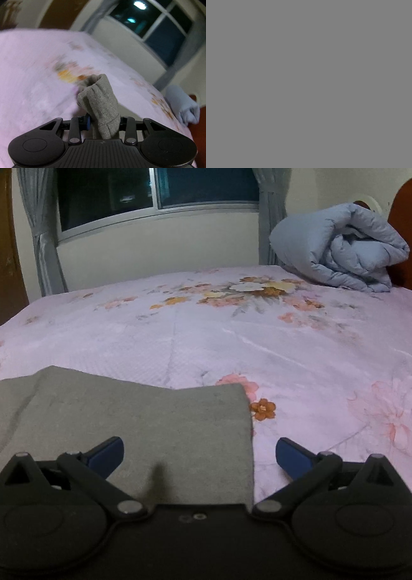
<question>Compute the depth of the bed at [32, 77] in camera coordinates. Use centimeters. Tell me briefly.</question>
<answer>It's about 17.0 cm away.</answer>
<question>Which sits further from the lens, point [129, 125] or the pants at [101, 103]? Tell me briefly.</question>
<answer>The pants at [101, 103] is the farther one.</answer>
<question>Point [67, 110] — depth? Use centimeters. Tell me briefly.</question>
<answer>I'd estimate 17.8 cm.</answer>
